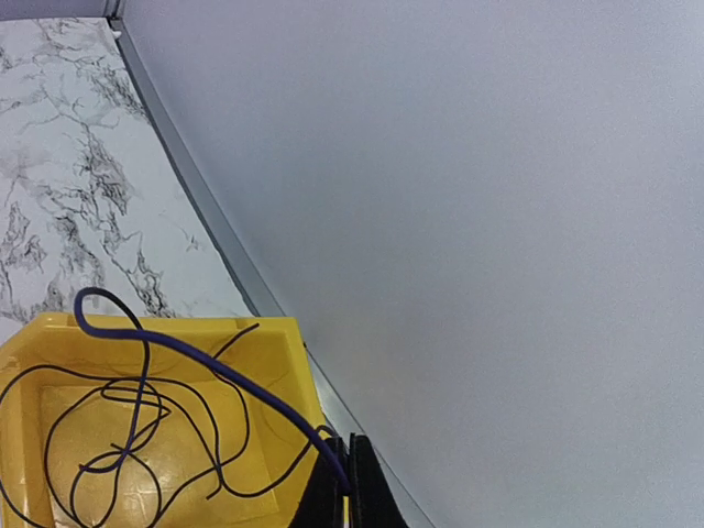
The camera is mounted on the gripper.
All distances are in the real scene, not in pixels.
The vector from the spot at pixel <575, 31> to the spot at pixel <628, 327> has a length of 145 millimeters.
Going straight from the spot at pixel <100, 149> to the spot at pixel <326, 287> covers 259 millimeters.
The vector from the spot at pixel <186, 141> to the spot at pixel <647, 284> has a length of 419 millimeters.
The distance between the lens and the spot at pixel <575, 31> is 133 millimeters.
